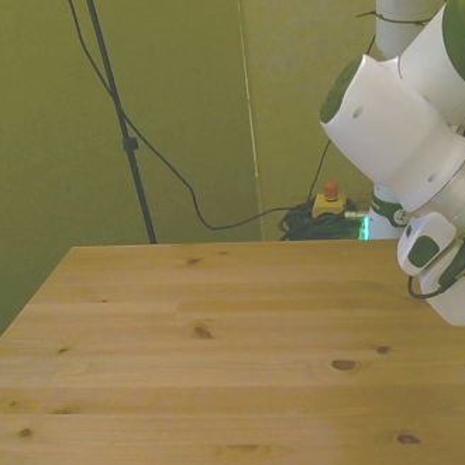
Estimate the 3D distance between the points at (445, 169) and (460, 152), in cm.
2.1
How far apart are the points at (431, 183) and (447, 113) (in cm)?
8.3
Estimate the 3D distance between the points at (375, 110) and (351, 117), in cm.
2.1
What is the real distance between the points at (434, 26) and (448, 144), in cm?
10.8
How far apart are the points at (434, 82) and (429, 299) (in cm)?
20.4
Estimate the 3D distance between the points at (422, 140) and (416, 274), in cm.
12.7
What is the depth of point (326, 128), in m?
0.51
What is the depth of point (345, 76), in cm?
49.1
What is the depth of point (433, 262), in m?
0.53
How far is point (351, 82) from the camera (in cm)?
48.1
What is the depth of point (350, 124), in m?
0.48
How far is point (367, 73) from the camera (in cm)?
48.3
